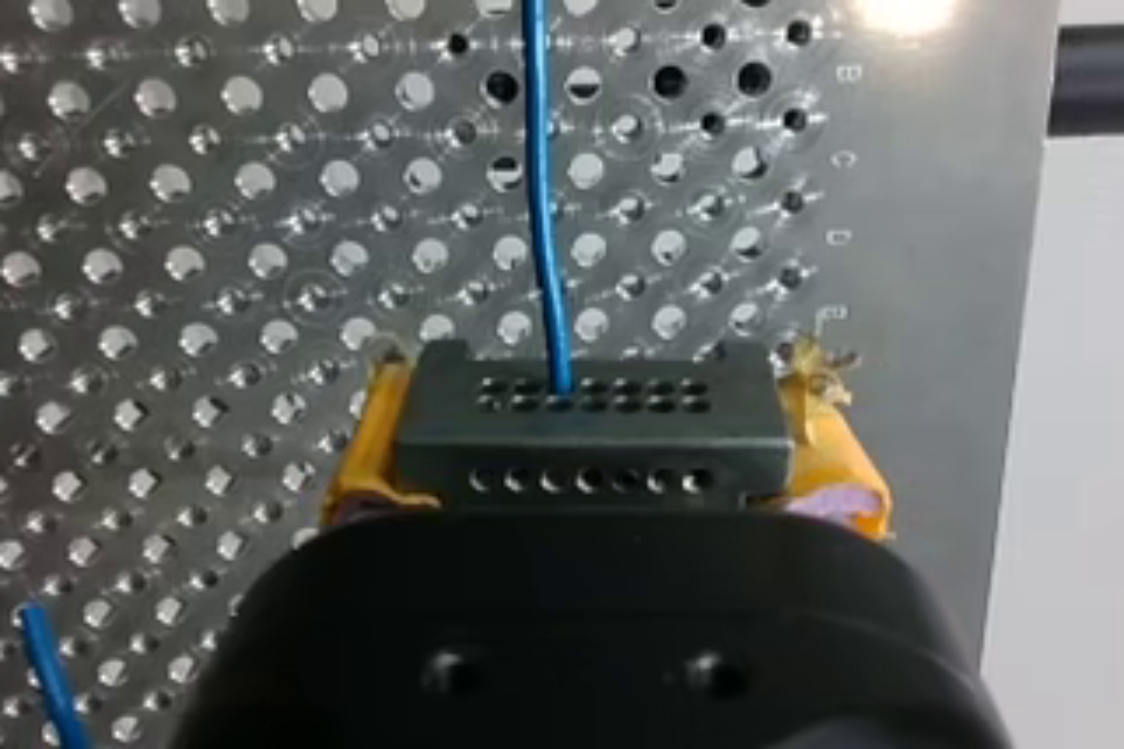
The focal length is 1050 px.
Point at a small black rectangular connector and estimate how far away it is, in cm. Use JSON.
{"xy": [667, 432], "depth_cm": 11.1}
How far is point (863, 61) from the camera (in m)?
0.270
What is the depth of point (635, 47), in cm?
25.9
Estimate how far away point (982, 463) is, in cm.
31.4
